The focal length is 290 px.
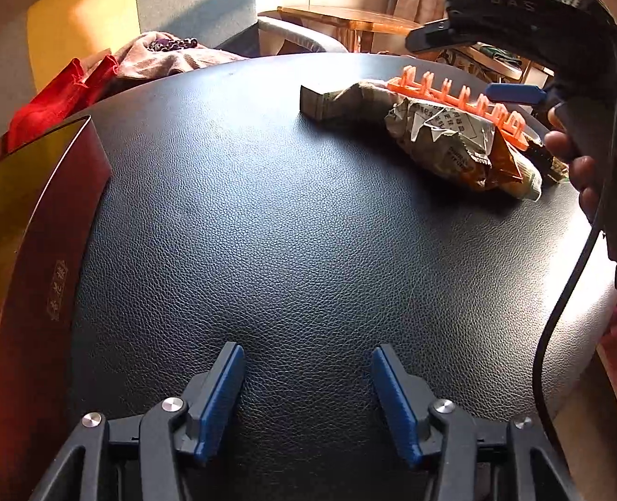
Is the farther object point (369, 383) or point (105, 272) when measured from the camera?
point (105, 272)

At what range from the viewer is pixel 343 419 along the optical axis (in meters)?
0.11

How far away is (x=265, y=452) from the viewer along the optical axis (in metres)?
0.10

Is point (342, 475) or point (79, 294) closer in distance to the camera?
point (342, 475)

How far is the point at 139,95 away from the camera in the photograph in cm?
30.8

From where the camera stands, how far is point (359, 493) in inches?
3.53

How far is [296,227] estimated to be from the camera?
0.17 metres

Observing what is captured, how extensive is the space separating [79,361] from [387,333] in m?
0.17

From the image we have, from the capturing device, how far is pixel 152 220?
0.563 ft

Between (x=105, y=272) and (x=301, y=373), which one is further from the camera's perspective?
(x=105, y=272)

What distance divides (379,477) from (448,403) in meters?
0.06

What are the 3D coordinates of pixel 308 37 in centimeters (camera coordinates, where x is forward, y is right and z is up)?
(54.0, 0.0, 50.1)

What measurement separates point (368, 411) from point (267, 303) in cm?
7.3

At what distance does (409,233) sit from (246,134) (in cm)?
16.3

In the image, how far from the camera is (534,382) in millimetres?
119

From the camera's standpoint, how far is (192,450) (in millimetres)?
58

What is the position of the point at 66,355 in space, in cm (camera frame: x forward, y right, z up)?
(10.8, -13.3, -5.4)
